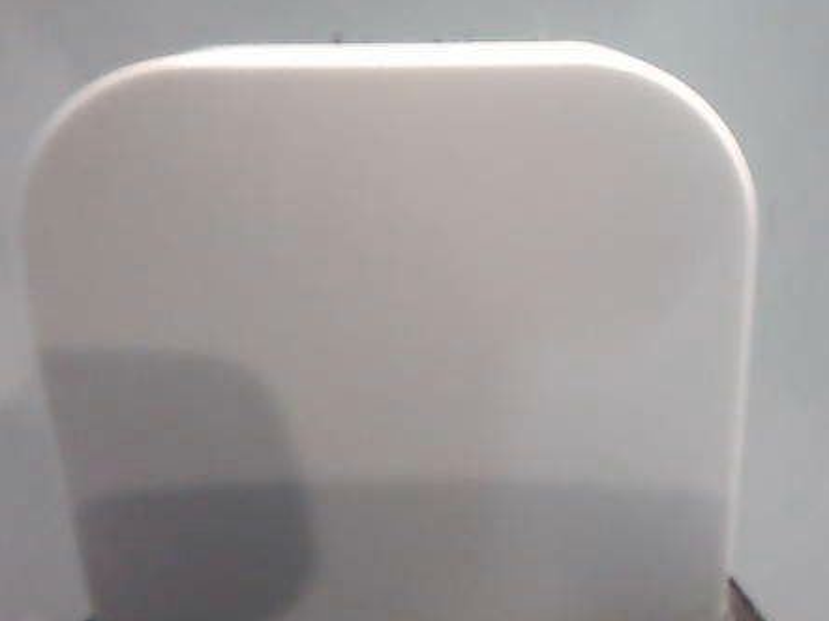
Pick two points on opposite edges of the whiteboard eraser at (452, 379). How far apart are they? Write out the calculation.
True size ≈ 6.7 cm
Endpoints: (47, 384), (745, 377)
Size in the image = sqrt((745 - 47)^2 + (384 - 377)^2) = 698 px
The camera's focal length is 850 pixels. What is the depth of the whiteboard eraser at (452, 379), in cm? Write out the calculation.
Depth = focal length * true size / size in the image = 850 * 6.7 / 698 = 8.2 cm
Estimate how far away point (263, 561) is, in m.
0.086
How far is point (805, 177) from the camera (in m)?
0.291
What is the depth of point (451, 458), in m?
0.084
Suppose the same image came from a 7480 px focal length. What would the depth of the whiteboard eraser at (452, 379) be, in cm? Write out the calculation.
Depth = focal length * true size / size in the image = 7480 * 6.7 / 698 = 71.8 cm
